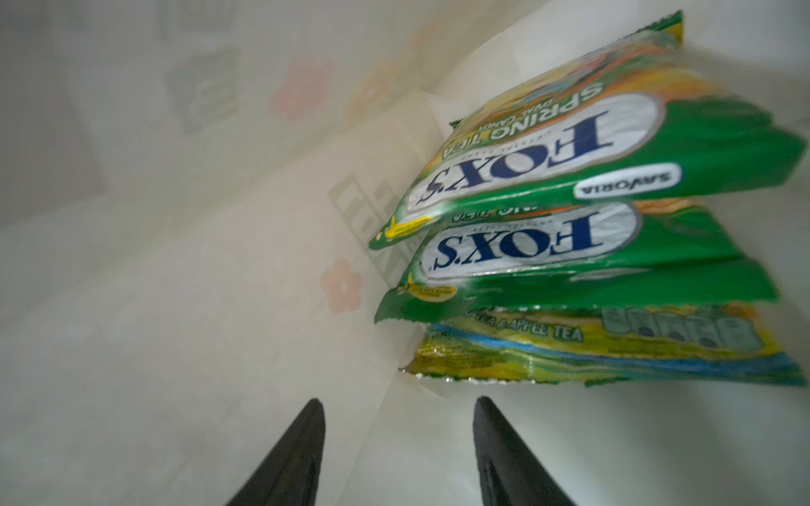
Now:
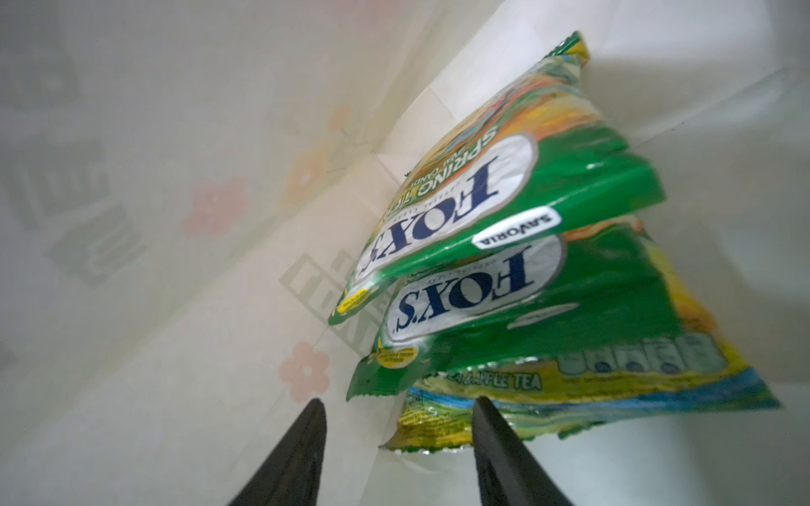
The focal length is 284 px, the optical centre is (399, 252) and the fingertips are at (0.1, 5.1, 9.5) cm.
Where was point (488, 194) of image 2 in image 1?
[598, 144]
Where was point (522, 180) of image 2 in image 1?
[645, 136]
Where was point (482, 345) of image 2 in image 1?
[535, 293]
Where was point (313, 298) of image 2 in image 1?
[355, 220]
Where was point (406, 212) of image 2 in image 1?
[477, 152]
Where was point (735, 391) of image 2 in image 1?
[769, 368]
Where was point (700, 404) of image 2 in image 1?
[734, 374]
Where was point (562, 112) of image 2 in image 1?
[689, 81]
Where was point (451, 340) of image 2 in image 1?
[499, 285]
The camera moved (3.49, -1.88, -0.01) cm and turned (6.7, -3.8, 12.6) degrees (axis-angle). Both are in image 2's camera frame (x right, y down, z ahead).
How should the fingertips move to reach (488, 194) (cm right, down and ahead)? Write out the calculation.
In image 1: (598, 144)
Lens distortion: small
Without the rotation = (598, 144) rotated by (-6.7, 3.8, -12.6) degrees = (592, 134)
Disparity in x = 592 - 488 = 104 px
Pixels from centre = 592 - 399 = 193 px
Depth = (focal length · move right - pixels from centre · move ahead) / disparity = (284 · 3.49 - 193 · (-0.01)) / 104 = (991.16 - (-1.93)) / 104 = 993.09 / 104 = 9.5 cm
Right of the camera = (x - centre x) · depth / focal length = (488 - 399) · 9.5 / 284 = 3.0 cm
Down from the camera = (y - centre y) · depth / focal length = (194 - 252) · 9.5 / 284 = -1.9 cm
From the fingertips = (right, down, depth) - fingertips = (3.0, -1.9, 9.5) - (0.1, 5.1, 9.5) = (2.9, -7.0, 0.0) cm
Between the fingers? no
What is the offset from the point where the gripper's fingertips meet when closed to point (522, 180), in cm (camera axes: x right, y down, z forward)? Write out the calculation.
In image 1: (645, 136)
Lens distortion: small
Without the rotation = (645, 136) rotated by (-6.7, 3.8, -12.6) degrees = (637, 115)
Disparity in x = 637 - 522 = 115 px
Pixels from centre = 637 - 399 = 238 px
Depth = (focal length · move right - pixels from centre · move ahead) / disparity = (284 · 3.49 - 238 · (-0.01)) / 115 = (991.16 - (-2.38)) / 115 = 993.54 / 115 = 8.6 cm
Right of the camera ≈ 3.8 cm
Down from the camera ≈ -2.0 cm
From the fingertips = (right, down, depth) - fingertips = (3.8, -2.0, 8.6) - (0.1, 5.1, 9.5) = (3.7, -7.1, -0.9) cm
Between the fingers? no
